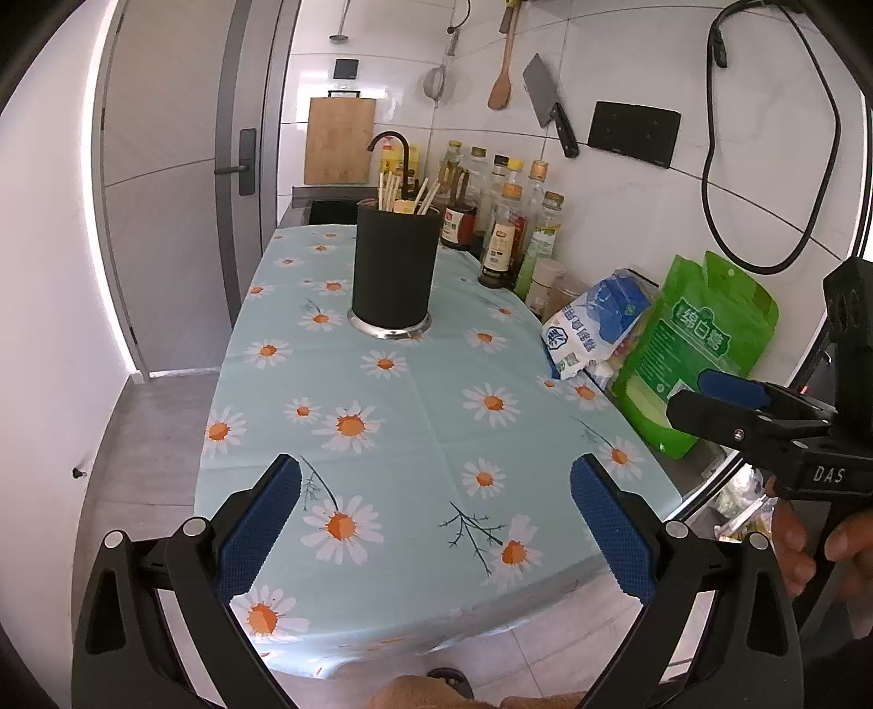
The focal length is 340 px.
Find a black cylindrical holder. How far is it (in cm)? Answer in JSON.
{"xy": [394, 267], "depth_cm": 38.7}
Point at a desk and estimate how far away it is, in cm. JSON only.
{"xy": [414, 436], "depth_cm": 31.4}
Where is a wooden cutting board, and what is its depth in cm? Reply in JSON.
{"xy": [338, 141], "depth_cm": 102.7}
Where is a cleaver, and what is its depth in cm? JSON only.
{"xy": [548, 103], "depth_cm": 48.3}
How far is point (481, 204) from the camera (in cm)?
68.3
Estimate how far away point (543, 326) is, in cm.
48.7
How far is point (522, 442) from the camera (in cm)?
32.6
